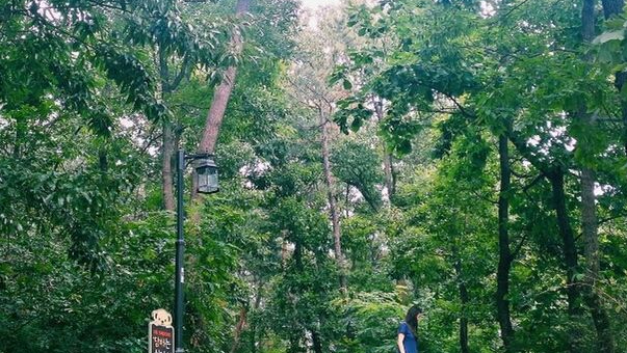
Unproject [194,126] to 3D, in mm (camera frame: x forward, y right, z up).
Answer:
(17734, -3192, 1363)

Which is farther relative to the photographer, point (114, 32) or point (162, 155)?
point (162, 155)

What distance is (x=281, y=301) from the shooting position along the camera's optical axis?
24122mm

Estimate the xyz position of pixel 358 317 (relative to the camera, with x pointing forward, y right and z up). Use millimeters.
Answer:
(17755, 1204, -3779)

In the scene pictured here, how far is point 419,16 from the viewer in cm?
935

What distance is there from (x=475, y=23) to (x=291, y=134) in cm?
1451

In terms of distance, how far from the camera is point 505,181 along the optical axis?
1231 cm

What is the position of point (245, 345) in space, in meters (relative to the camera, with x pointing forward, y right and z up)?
(31.74, -3.23, -8.08)

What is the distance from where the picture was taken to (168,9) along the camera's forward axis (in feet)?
25.7

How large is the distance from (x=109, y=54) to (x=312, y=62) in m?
16.8

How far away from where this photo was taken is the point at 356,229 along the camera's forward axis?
21989 mm

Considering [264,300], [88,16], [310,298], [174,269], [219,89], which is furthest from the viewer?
[264,300]

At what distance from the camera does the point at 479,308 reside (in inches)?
537

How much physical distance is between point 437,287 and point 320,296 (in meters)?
6.55

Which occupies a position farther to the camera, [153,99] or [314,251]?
[314,251]

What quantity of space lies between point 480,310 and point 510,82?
23.2 feet

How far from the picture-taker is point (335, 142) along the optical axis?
2530 cm

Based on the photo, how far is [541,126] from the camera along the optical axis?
10043 mm

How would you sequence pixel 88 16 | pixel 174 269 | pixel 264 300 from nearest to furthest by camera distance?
pixel 88 16
pixel 174 269
pixel 264 300

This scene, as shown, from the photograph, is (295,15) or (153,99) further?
(295,15)

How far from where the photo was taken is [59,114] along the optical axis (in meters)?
11.8

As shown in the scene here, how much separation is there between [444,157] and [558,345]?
4.98 meters

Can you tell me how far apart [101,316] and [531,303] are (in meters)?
7.01
